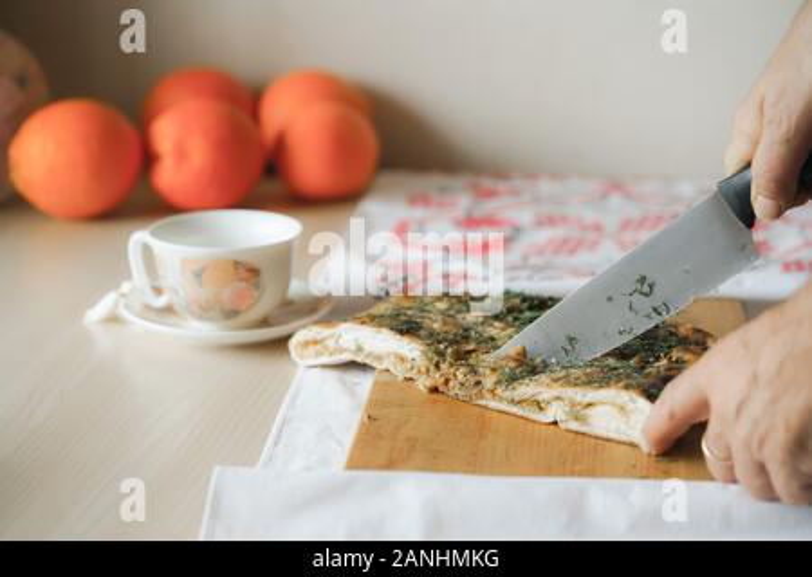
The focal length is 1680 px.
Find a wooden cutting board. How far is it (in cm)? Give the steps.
Position in the image: (513, 437)
Opposite edges: (350, 451), (697, 430)
Size in the image = sqrt((697 - 350)**2 + (451 - 430)**2) = 348 px
Physical size ~ 17.8 cm
Distance = focal length * physical size / size in the image = 1680 * 17.8 / 348 = 85.9 cm
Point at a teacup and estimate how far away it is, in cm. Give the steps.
Position in the image: (215, 265)
Opposite edges: (130, 271), (291, 260)
Size in the image = sqrt((291 - 130)**2 + (271 - 260)**2) = 161 px
Physical size ~ 9.4 cm
Distance = focal length * physical size / size in the image = 1680 * 9.4 / 161 = 98.1 cm
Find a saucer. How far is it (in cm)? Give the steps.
Position in the image: (260, 332)
Opposite edges: (121, 318), (331, 309)
Size in the image = sqrt((331 - 121)**2 + (318 - 309)**2) = 210 px
Physical size ~ 12.7 cm
Distance = focal length * physical size / size in the image = 1680 * 12.7 / 210 = 101.6 cm
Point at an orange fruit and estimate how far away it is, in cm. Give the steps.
Position in the image: (74, 159)
Opposite edges: (9, 166), (141, 150)
Size in the image = sqrt((141 - 9)**2 + (166 - 150)**2) = 133 px
Physical size ~ 9.6 cm
Distance = focal length * physical size / size in the image = 1680 * 9.6 / 133 = 121.3 cm
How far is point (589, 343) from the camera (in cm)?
90.6
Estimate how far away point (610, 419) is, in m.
0.864
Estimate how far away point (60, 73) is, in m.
1.429
